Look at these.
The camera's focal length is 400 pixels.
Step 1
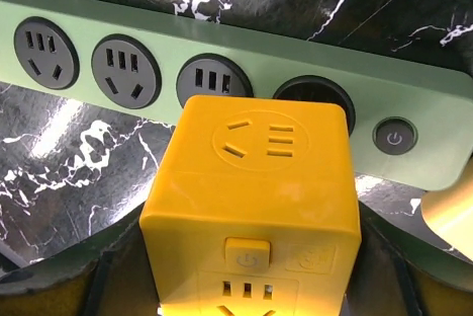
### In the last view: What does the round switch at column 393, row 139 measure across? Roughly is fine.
17 mm

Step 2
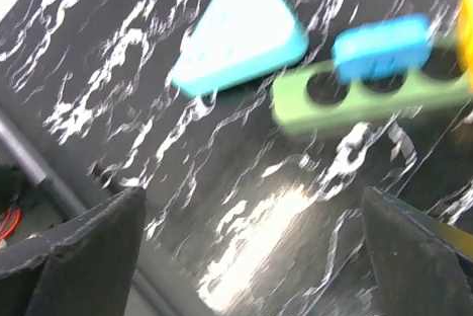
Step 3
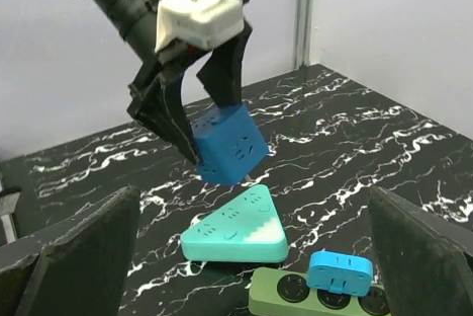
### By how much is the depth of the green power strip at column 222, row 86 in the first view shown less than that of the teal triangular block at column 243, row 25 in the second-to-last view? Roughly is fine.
195 mm

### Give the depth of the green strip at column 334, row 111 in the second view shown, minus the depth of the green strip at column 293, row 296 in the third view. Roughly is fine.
-108 mm

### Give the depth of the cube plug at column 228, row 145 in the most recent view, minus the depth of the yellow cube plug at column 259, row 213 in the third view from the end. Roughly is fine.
281 mm

